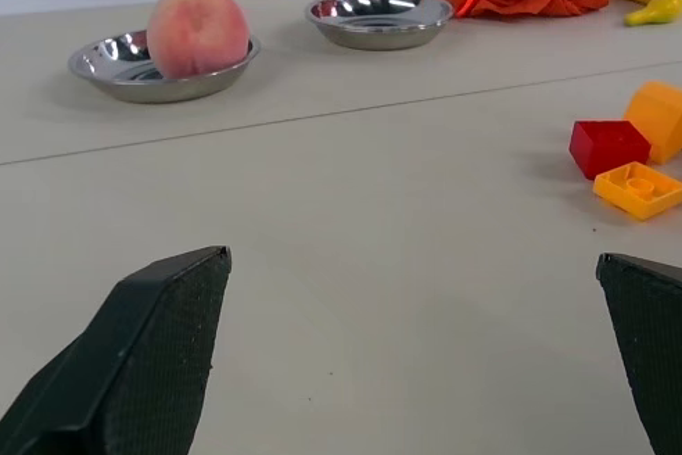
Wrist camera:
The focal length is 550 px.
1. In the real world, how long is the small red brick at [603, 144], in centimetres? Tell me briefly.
Somewhere around 4.1 cm.
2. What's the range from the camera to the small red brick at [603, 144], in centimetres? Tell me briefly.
Estimated at 28.7 cm.
